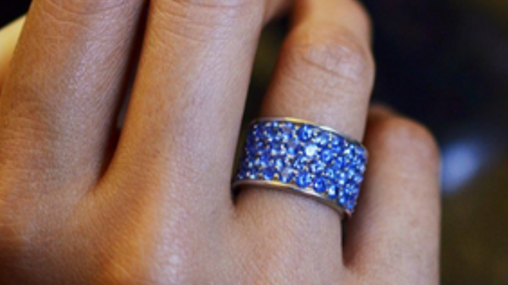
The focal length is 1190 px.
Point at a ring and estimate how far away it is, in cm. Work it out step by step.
Position in the image: (303, 161)
Endpoints: (245, 147), (362, 175)
Size in pixels = √((362 - 245)² + (175 - 147)²) = 120 px
True size ≈ 2.1 cm
Distance from the camera = focal length × true size / size in pixels = 1190 × 2.1 / 120 = 20.8 cm
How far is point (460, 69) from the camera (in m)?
0.277
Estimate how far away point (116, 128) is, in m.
0.208
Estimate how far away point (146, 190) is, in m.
0.197
